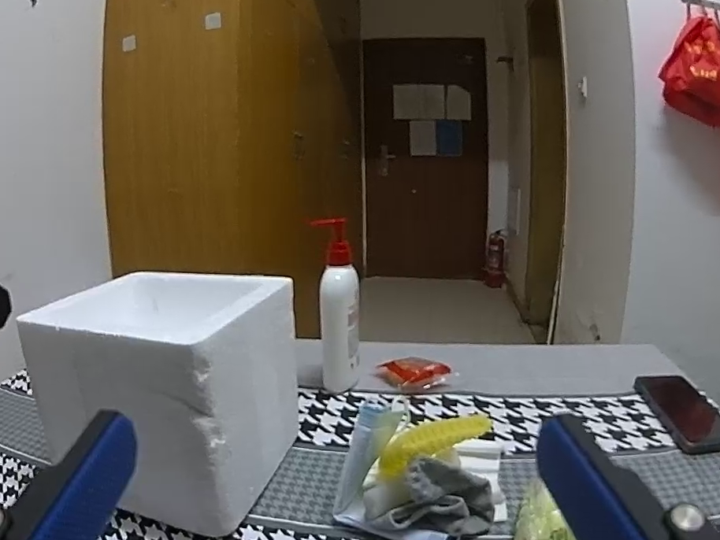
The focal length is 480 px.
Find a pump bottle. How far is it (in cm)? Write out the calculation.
Position in the image: (340, 324)
Endpoints: (334, 218), (344, 391)
Span in pixels = sqrt((344 - 334)^2 + (391 - 218)^2) = 173 px
Physical span ≈ 20.0 cm
Distance = focal length * physical span / span in pixels = 480 * 20.0 / 173 = 55.5 cm
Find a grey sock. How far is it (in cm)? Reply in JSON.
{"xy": [445, 501], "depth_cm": 30.6}
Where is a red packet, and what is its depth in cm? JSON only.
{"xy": [413, 371], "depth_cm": 55.0}
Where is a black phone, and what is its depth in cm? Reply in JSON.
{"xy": [685, 412], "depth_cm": 40.9}
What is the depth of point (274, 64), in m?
1.85
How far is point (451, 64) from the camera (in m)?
3.65
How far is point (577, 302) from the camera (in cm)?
183.0
